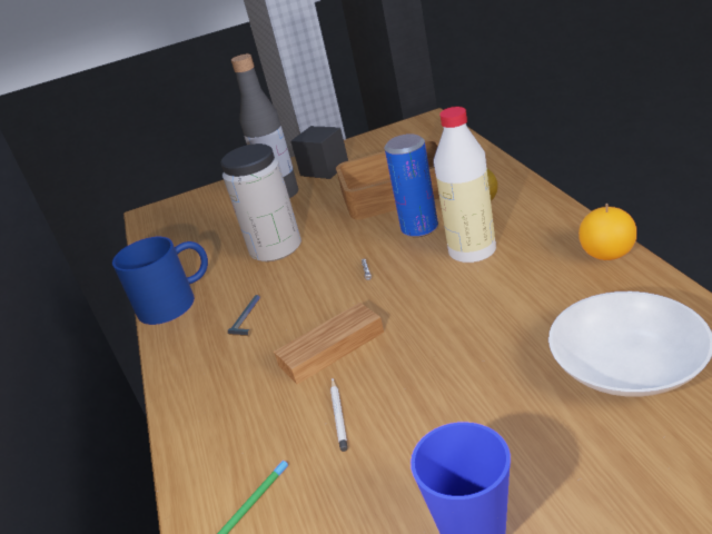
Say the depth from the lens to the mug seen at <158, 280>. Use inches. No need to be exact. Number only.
36
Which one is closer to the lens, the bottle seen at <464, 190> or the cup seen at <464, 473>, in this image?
cup
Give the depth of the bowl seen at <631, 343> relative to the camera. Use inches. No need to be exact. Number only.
29
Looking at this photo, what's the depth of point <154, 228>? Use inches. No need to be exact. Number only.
47
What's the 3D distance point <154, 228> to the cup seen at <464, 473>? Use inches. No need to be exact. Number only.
30
